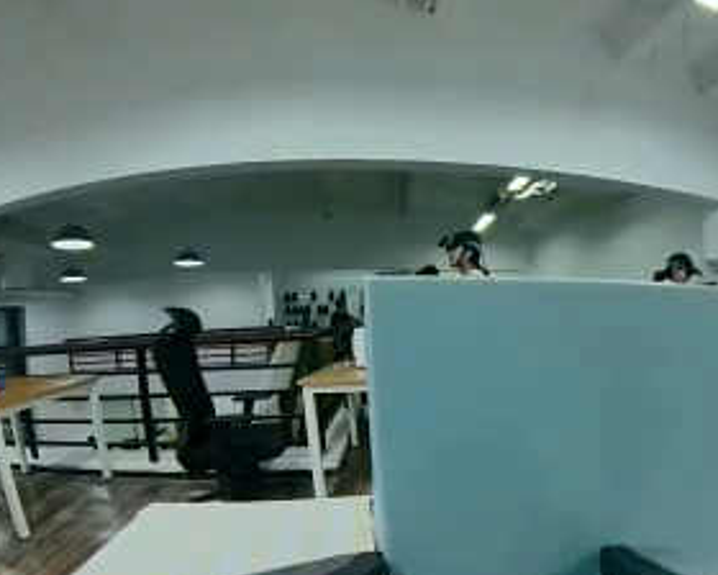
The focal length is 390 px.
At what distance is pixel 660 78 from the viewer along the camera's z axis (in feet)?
8.136

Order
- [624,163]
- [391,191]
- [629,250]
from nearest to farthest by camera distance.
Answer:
[624,163], [629,250], [391,191]

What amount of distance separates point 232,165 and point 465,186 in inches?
140.63

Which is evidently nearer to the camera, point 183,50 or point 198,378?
point 198,378

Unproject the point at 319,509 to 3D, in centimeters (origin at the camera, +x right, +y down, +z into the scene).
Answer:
(-8.5, 36.3, 60.3)

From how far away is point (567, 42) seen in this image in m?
2.582

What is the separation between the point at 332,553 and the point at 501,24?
337.6 cm

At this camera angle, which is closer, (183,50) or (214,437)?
(214,437)

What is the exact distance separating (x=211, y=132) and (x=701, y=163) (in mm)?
3717

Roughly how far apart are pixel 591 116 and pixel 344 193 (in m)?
3.770

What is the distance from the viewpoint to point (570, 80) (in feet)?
8.400

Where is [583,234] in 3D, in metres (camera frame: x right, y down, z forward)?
(3.243, -0.900, 5.156)

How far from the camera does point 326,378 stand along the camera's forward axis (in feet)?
7.306

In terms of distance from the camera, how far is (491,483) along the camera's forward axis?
0.070m

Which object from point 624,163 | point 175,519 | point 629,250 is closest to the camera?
point 175,519

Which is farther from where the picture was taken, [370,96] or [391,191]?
[391,191]

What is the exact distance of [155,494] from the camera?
93.61 inches

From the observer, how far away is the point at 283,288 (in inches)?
252.46

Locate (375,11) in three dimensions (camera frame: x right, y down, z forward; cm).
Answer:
(0.3, -201.2, 269.4)

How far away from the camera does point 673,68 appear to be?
247.1cm

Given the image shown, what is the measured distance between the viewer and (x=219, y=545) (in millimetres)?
516

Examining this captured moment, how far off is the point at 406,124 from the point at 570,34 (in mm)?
1559

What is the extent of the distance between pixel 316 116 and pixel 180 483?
8.569 ft
